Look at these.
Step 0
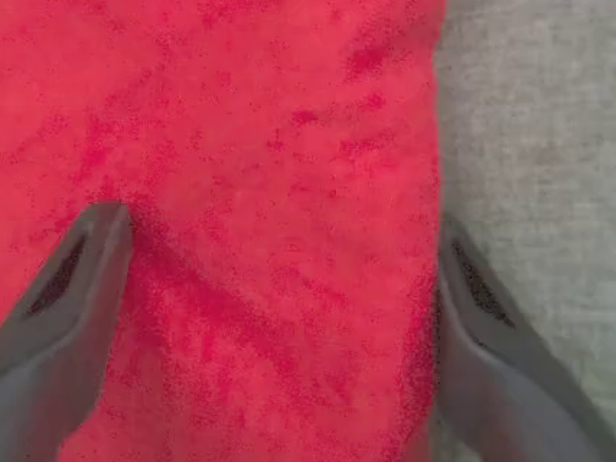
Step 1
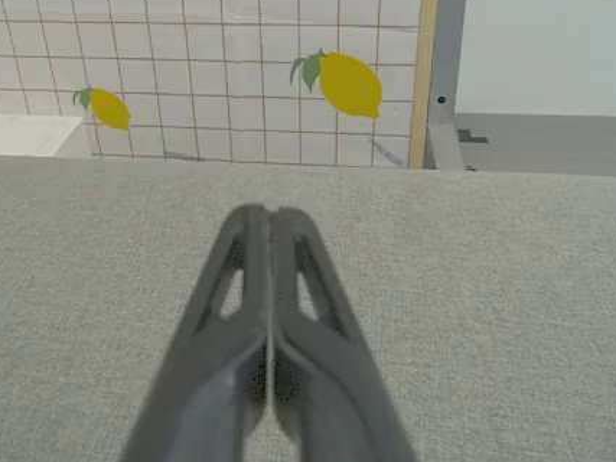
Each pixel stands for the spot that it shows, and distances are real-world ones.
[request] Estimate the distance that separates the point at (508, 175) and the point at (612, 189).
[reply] around 0.060 m
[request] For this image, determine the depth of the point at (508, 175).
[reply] around 0.465 m
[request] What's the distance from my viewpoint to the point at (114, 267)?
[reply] around 0.352 m
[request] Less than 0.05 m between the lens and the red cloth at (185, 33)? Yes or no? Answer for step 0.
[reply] no
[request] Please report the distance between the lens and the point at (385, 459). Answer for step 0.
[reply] around 0.098 m
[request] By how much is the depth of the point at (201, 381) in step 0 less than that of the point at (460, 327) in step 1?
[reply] 0.211 m
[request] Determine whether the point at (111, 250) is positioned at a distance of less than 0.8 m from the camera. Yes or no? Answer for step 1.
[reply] yes
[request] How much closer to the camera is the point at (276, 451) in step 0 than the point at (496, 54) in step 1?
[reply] 0.964 m
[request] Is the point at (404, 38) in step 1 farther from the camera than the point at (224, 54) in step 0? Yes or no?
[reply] yes
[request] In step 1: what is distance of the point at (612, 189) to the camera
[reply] around 0.436 m
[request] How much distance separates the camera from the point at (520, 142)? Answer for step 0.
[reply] around 0.094 m
